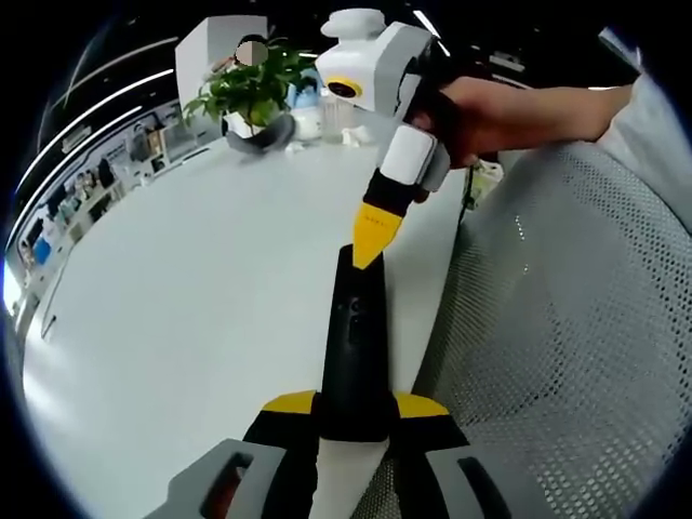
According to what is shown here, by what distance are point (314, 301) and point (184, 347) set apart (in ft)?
0.388

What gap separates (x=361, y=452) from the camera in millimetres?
99

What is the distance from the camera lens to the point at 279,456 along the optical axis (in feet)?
0.168

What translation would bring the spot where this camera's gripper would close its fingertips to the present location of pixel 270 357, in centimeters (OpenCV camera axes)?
(-5.7, 0.3, 1.6)

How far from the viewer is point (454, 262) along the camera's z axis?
21.9 cm

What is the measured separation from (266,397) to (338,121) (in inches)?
20.95

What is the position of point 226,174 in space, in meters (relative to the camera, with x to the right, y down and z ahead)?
(-0.278, -0.217, 0.388)

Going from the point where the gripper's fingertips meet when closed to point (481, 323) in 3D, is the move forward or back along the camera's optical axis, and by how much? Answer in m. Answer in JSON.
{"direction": "forward", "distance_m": 0.024}

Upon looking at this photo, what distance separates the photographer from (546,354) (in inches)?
3.54

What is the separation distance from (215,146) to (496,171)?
116.0 centimetres

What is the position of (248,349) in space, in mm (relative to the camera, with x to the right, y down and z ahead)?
(-78, 51, 143)

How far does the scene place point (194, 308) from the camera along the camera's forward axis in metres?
0.165

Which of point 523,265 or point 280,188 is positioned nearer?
point 523,265

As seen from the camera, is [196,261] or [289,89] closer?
[196,261]

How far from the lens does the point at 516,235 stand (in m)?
0.151

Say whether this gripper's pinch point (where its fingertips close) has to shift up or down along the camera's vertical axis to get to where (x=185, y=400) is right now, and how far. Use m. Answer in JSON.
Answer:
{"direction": "down", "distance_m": 0.037}

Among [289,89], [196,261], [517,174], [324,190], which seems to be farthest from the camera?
[289,89]

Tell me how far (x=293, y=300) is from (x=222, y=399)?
0.094 m

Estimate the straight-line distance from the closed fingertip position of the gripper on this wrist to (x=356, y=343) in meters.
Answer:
0.013

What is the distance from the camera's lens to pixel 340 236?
0.739ft

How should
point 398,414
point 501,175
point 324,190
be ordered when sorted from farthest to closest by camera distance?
point 501,175 → point 324,190 → point 398,414

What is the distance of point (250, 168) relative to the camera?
1.299 ft

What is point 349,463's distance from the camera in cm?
9.5

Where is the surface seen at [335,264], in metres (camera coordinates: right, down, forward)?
(-0.020, -0.011, 0.198)

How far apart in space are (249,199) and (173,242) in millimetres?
129

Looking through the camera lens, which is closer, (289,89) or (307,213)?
(307,213)

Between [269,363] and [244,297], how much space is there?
65mm
